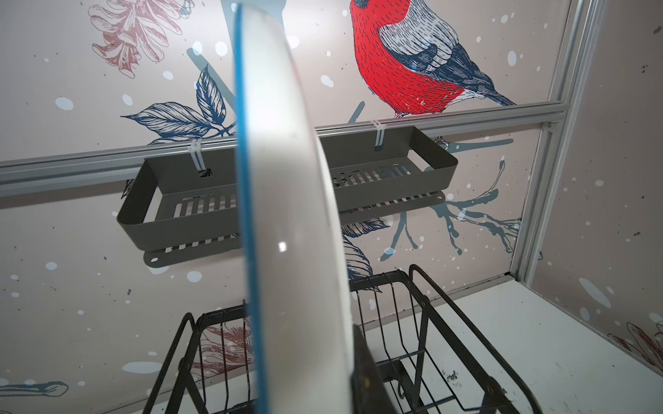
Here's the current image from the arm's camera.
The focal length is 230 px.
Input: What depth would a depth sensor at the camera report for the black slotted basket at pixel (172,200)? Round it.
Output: Approximately 33 cm.
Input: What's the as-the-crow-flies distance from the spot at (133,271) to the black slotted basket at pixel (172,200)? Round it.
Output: 17 cm or so.
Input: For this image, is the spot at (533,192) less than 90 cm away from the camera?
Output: Yes.
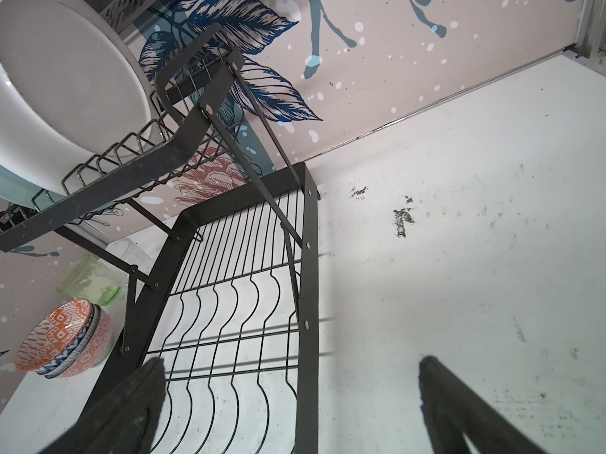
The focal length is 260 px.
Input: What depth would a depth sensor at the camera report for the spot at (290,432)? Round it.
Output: Approximately 26 cm.
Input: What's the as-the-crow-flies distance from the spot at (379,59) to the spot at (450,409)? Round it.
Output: 51 cm or so.
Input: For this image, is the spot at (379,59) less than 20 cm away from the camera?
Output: No.
